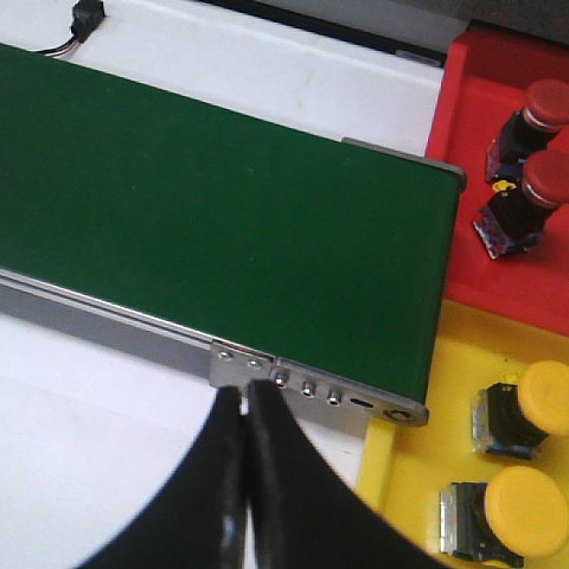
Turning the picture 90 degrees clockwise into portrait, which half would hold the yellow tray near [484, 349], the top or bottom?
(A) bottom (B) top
A
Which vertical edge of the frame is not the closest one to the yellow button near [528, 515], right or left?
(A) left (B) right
A
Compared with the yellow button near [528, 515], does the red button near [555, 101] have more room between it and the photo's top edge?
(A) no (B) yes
A
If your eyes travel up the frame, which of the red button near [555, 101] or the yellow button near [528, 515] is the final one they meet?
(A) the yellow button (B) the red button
B
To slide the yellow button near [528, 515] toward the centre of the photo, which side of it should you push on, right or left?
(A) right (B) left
A
